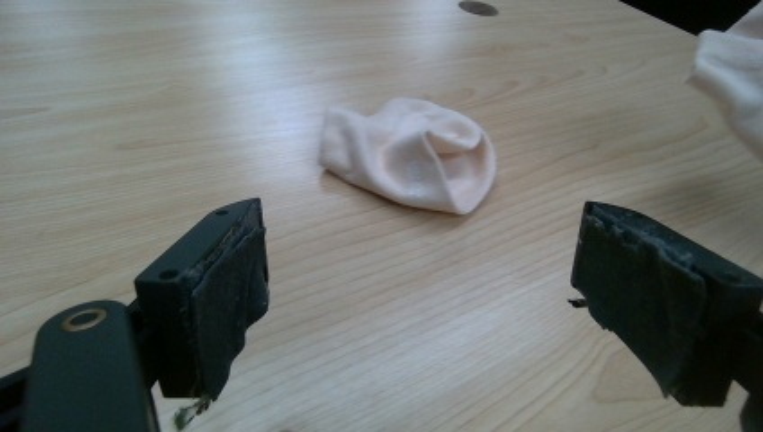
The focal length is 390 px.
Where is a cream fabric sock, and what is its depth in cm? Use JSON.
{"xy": [411, 152], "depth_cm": 20.9}
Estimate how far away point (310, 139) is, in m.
0.251
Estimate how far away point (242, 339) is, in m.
0.084
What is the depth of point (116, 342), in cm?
5.7
